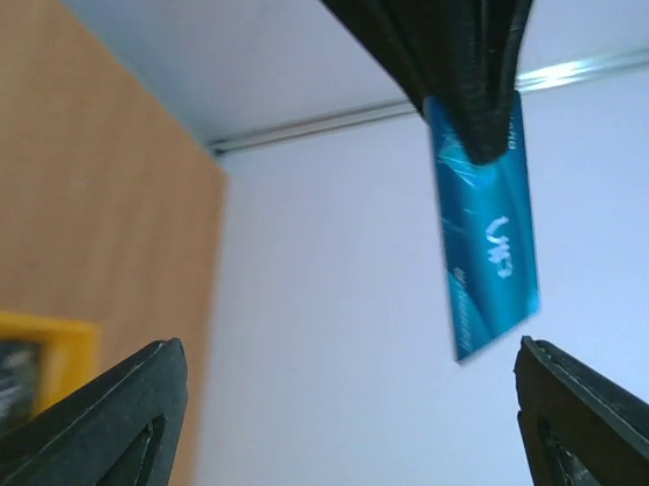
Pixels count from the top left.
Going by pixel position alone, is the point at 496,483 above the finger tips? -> No.
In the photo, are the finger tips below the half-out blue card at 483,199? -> Yes.
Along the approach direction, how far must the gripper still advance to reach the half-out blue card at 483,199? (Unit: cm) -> 6.1 cm.
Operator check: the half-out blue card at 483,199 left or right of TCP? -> Confirmed: right.
